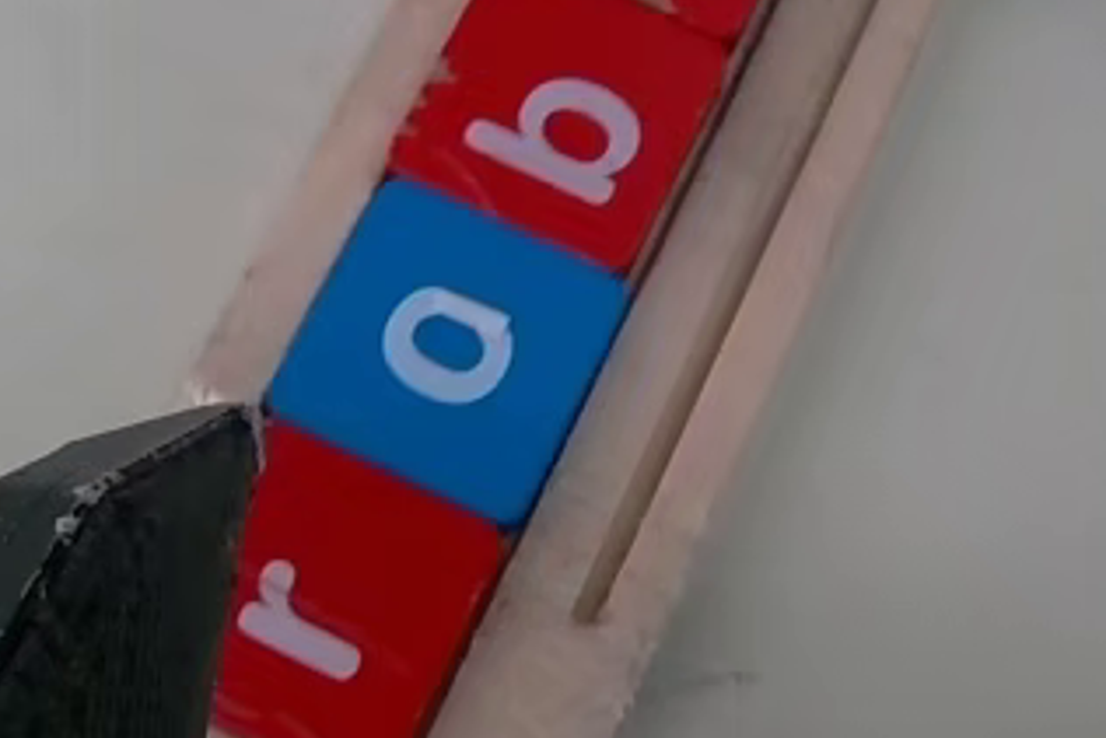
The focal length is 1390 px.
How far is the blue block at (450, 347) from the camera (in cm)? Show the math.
Real span ≈ 3.2 cm
Edges: (324, 285), (578, 410)
Span in the image = √((578 - 324)² + (410 - 285)²) = 283 px
Distance = focal length × real span / span in the image = 1390 × 3.2 / 283 = 15.7 cm
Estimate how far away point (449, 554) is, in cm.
14.7
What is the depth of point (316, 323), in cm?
15.3
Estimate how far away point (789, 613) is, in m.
0.157
